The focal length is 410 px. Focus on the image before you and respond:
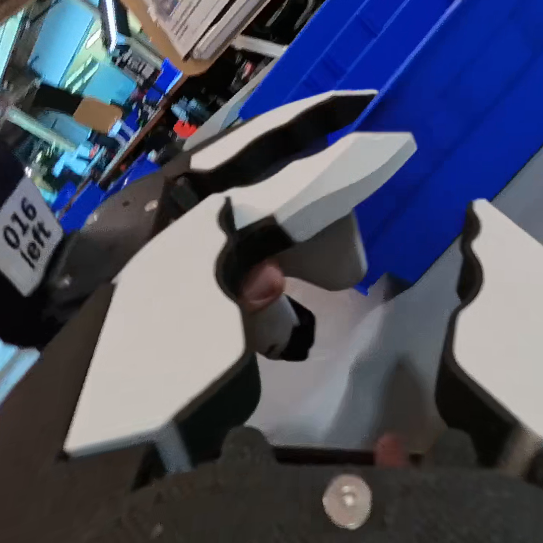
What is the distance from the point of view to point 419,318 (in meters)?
0.217

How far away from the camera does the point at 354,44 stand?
32.8 cm

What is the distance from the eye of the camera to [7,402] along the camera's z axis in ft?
0.254

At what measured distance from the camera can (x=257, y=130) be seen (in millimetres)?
181

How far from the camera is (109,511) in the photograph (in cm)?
6.1

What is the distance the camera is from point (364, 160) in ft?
0.432

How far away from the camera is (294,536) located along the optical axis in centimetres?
5.2

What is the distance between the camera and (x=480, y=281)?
87mm

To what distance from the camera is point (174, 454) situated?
0.072 m
